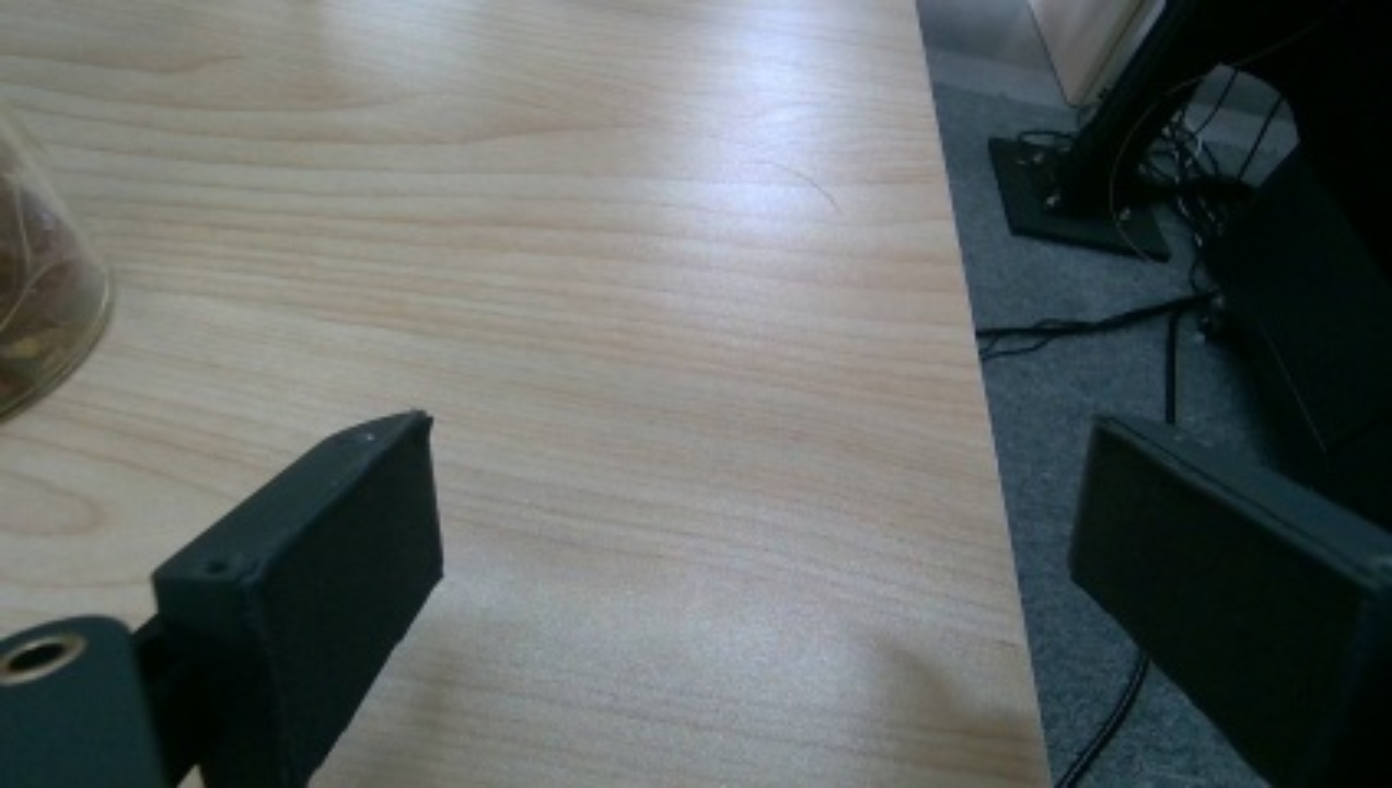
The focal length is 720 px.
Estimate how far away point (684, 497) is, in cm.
12.6
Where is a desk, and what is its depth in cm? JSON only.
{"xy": [658, 329], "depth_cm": 14.9}
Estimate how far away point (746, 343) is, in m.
0.15
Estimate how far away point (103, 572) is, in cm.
10.6
